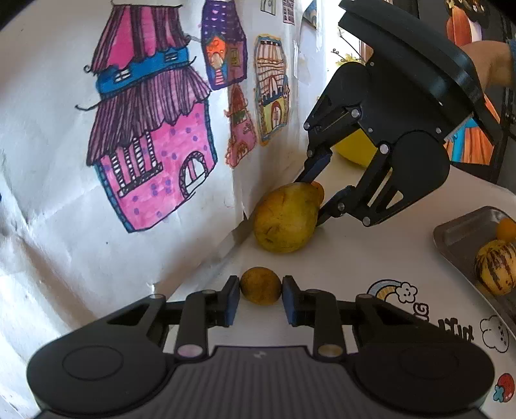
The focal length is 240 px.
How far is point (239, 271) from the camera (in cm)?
18.6
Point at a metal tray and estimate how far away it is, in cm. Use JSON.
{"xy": [458, 232], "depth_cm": 20.5}
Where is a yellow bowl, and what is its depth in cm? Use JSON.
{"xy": [355, 150], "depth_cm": 33.0}
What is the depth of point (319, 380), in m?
0.04
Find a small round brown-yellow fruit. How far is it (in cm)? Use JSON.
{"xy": [260, 285], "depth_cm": 15.0}
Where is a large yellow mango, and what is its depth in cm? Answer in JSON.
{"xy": [285, 218], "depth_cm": 18.1}
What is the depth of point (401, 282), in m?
0.17
